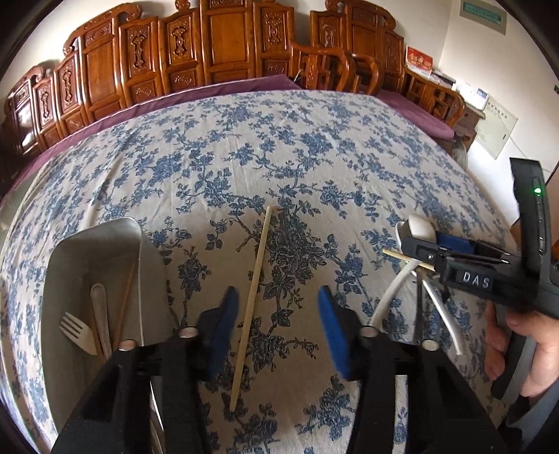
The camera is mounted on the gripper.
Camera-wise, the point at 283,332 or the point at 157,349, which is closer? Reply in plain English.
The point at 157,349 is nearer the lens.

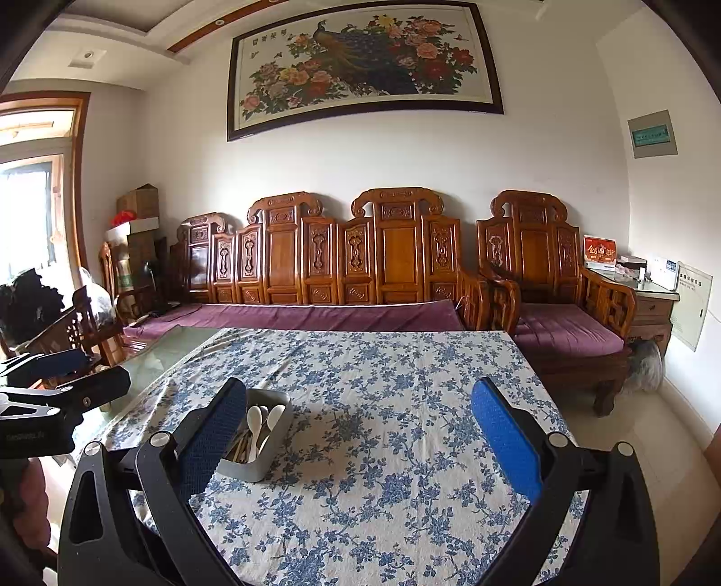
Camera-wise, the point at 283,326 or the point at 339,185, which is closer? Reply in plain English.
The point at 283,326 is nearer the lens.

